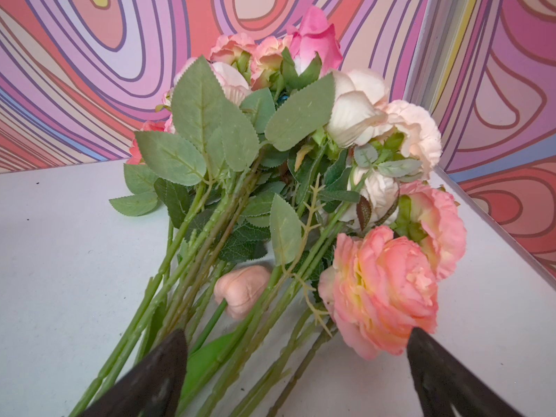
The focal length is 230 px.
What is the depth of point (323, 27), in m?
0.199
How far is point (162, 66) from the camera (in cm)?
34.0
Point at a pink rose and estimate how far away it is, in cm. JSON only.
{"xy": [377, 285], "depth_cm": 11.8}
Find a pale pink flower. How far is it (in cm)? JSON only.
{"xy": [433, 203], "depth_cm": 15.6}
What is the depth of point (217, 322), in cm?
18.4
